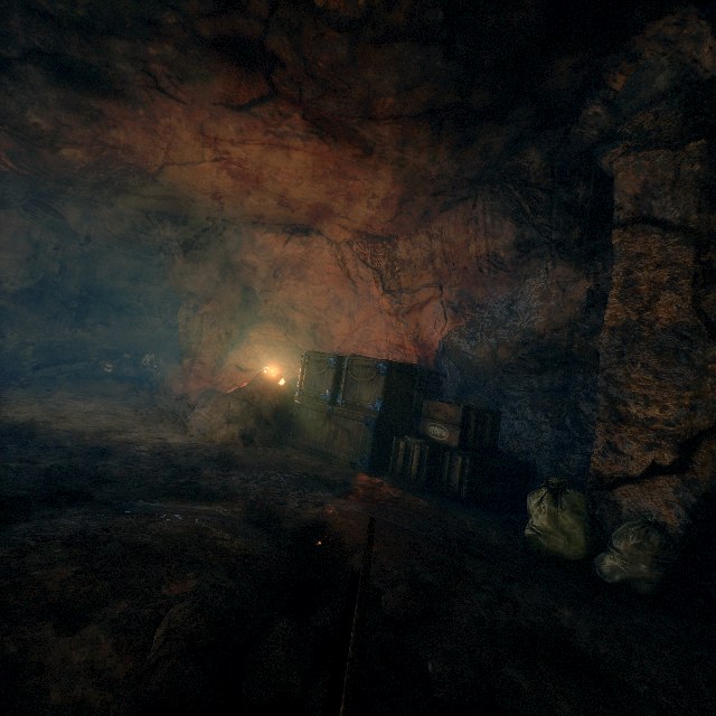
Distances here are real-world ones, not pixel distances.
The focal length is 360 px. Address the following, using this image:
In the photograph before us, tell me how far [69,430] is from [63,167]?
5000mm

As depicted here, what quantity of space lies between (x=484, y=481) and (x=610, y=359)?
2248 mm

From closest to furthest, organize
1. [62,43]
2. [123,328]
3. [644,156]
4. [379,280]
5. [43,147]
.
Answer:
[644,156] → [62,43] → [43,147] → [379,280] → [123,328]

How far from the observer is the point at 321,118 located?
4.92 metres

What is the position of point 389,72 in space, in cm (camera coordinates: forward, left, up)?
(397, -35, 317)

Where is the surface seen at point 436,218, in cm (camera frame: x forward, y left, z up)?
(743, -164, 289)

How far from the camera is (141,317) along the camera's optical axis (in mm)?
16844

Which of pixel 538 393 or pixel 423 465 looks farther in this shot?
pixel 538 393

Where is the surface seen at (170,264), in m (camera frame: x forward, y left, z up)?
(10.70, 5.60, 2.79)

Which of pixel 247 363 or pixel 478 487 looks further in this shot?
pixel 247 363

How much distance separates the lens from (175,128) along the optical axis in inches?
221

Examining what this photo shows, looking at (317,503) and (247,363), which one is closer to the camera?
(317,503)

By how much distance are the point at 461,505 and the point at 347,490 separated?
1.51 m

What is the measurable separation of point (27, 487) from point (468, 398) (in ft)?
23.2

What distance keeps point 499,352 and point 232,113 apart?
5.72 metres

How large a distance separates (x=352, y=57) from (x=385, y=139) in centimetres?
136

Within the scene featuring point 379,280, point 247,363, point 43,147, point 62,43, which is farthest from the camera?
point 247,363

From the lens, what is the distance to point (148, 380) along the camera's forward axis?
1606 centimetres

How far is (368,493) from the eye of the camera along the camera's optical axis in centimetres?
451

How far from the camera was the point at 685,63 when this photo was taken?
10.8ft

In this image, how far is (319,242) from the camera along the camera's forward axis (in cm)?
934

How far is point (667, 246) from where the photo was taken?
324 cm

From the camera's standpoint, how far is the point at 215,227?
1020cm
